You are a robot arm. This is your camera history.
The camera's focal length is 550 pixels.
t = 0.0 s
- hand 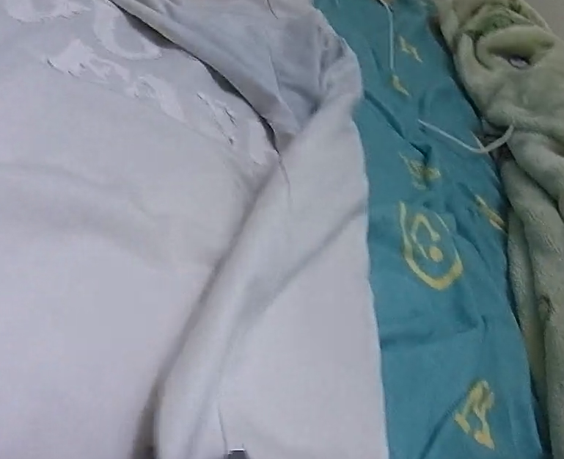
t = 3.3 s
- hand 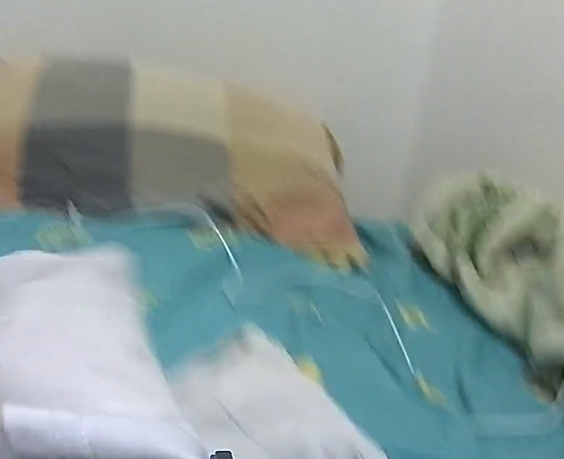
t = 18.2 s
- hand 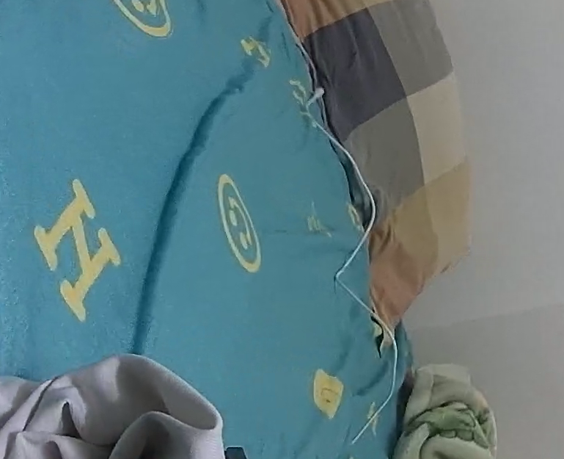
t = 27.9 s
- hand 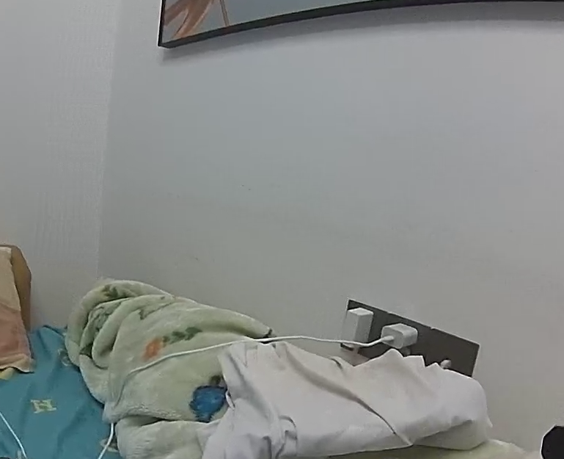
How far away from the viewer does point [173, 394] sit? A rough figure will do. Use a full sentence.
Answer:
In camera coordinates, point [173, 394] has a depth of 67 cm.
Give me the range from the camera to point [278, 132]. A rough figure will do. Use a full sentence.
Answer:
In this image, the depth of point [278, 132] is roughly 111 cm.
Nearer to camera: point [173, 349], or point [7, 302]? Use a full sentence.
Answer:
Measured from the camera, the closer of point [173, 349] and point [7, 302] is point [173, 349].
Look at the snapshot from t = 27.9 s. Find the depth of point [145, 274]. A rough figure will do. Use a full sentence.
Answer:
Point [145, 274] appears at a camera distance of 148 cm.
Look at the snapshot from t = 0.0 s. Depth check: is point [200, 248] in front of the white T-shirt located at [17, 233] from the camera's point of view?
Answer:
no
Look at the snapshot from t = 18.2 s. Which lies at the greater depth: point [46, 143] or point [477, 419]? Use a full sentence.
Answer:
Between point [46, 143] and point [477, 419], the more distant from the lens is point [477, 419].
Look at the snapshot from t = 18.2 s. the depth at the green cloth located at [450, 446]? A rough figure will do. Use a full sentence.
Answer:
Along the camera's viewing axis, the green cloth located at [450, 446] is 84 cm out.
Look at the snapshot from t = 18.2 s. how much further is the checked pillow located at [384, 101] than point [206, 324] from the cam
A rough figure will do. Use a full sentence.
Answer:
Relative to the camera, the checked pillow located at [384, 101] is deeper than point [206, 324] by 59 cm.
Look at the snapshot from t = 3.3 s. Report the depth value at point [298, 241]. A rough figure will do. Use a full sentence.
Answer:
Along the camera's viewing axis, point [298, 241] is 86 cm out.
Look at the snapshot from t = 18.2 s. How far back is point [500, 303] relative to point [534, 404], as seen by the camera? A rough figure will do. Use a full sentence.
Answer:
The depth offset of point [500, 303] relative to point [534, 404] is 25 cm.
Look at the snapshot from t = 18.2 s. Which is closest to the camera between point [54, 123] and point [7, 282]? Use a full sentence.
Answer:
When point [54, 123] and point [7, 282] are compared by distance to the camera, the closer is point [7, 282].
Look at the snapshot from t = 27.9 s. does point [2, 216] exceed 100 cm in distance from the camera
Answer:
yes
